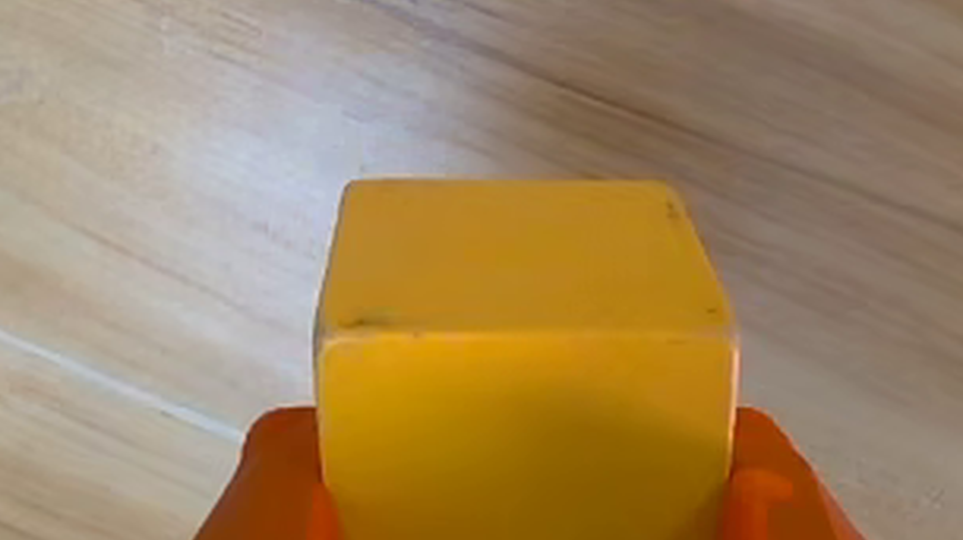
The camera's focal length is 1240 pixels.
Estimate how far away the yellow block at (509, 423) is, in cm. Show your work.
True span ≈ 4.1 cm
Edge pixels: (320, 423), (730, 423)
Apparent span = 730 − 320 = 410 px
Distance from the camera = focal length × true span ÷ apparent span = 1240 × 4.1 ÷ 410 = 12.4 cm
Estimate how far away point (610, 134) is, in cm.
24.7
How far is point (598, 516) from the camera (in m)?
0.127
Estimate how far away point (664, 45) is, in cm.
24.0
